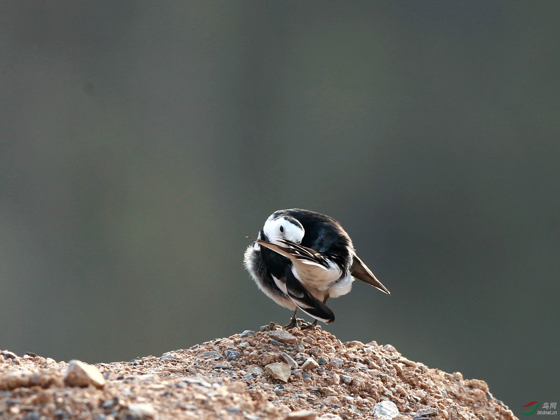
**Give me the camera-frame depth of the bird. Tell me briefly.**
0.651 m, roughly.

